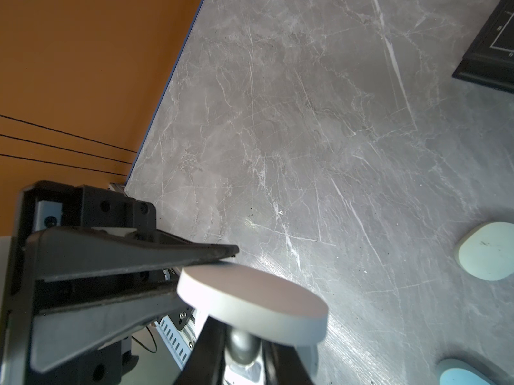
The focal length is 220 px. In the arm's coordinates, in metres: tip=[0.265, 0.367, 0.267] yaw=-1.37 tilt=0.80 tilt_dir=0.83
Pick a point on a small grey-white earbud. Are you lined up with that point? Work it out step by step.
Small grey-white earbud: at (241, 346)
Going straight down, the gripper lands at: (333, 249)
Offset right in the image ≈ 0.010 m, after correcting for the viewing angle (in raw pixels, the point is left of the landing spot)
Offset up in the image ≈ -0.004 m
Image right, in the arm's axes = (cos(yaw), sin(yaw)) = (cos(-1.37), sin(-1.37)) = (0.199, -0.980)
Image up, in the arm's axes = (-sin(yaw), cos(yaw)) = (0.980, 0.199)
Move = offset right · image right + offset up · image up = 0.010 · (0.199, -0.980) + (-0.004) · (0.980, 0.199) = (-0.002, -0.011) m
New position = tip + move = (0.265, 0.367) + (-0.002, -0.011) = (0.263, 0.356) m
Distance to move = √((-0.002)² + (-0.011)²) = 0.011 m
Lined up (within 0.02 m)? 0.011 < 0.02, so yes
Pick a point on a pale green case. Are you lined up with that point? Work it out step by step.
Pale green case: at (495, 249)
Going straight down, the gripper lands at: (333, 249)
Offset right in the image ≈ 0.152 m
Offset up in the image ≈ 0.011 m
Image right, in the arm's axes = (cos(yaw), sin(yaw)) = (cos(-1.37), sin(-1.37)) = (0.199, -0.980)
Image up, in the arm's axes = (-sin(yaw), cos(yaw)) = (0.980, 0.199)
Move = offset right · image right + offset up · image up = 0.152 · (0.199, -0.980) + 0.011 · (0.980, 0.199) = (0.041, -0.147) m
New position = tip + move = (0.265, 0.367) + (0.041, -0.147) = (0.306, 0.220) m
Distance to move = √(0.041² + (-0.147)²) = 0.153 m
Lined up (within 0.02 m)? 0.153 ≥ 0.02, so no
